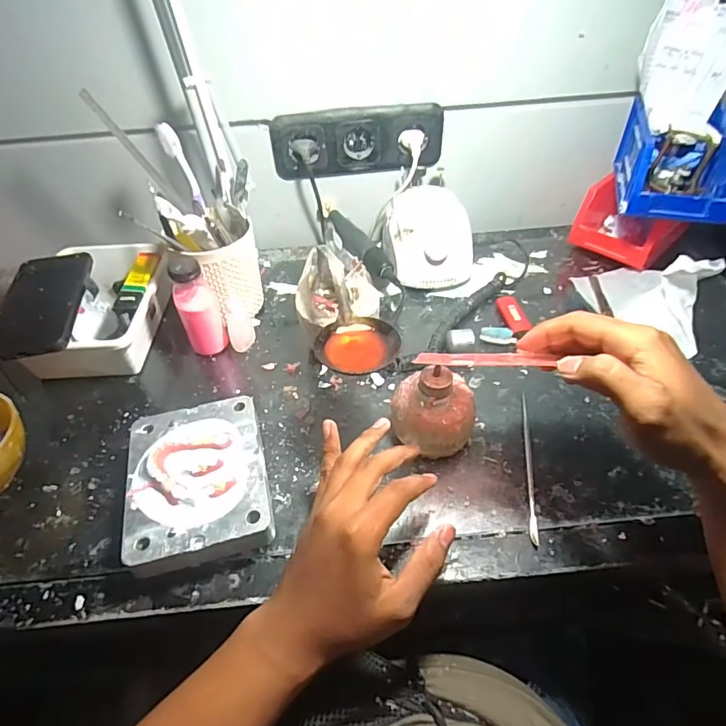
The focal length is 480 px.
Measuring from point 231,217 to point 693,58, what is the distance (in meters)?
0.549

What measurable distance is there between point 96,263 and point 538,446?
0.546m

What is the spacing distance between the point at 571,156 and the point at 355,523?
62.6 centimetres

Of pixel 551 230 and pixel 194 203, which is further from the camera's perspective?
pixel 551 230

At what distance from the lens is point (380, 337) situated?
1.361 ft

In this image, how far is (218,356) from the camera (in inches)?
21.57

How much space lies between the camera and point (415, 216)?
60.4 cm

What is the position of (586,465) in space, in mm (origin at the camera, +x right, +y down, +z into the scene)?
(200, 91, 432)

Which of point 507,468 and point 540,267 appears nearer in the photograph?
point 507,468

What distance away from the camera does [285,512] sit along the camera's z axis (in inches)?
16.26

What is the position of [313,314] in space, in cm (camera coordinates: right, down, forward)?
(-5.1, -5.0, 49.4)

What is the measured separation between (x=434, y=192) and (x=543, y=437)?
354 millimetres

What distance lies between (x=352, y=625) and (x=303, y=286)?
32.1 cm

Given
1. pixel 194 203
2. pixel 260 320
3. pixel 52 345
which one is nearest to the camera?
pixel 52 345

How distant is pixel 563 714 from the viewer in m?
0.439

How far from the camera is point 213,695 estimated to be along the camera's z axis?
0.979 ft

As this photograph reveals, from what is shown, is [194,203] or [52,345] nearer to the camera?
[52,345]

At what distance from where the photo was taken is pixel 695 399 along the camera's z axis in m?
0.286

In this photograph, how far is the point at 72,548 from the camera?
395 millimetres

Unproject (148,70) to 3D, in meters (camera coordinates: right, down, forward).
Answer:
(-0.245, -0.334, 0.552)

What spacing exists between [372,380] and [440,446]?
115mm

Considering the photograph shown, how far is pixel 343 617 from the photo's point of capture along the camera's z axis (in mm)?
309

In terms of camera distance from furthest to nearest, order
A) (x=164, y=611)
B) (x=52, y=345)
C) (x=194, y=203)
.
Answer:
(x=194, y=203) → (x=52, y=345) → (x=164, y=611)
